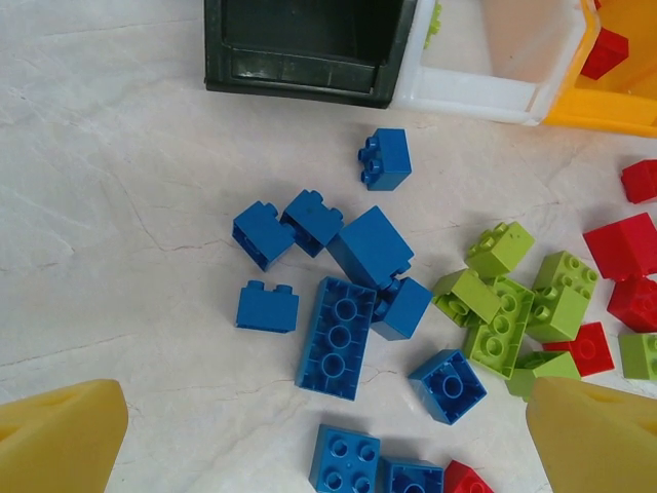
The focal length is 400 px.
farther from lens, the blue legos at (336, 337) or the red lego at (608, 51): red lego
viewer distance to the stray blue lego at (385, 159) (centimetres): 25.5
the spot at pixel (104, 144) distance from viewpoint (centimetres): 24.7
closest to lens, the spot at pixel (233, 341) or the spot at pixel (21, 478): spot at pixel (21, 478)
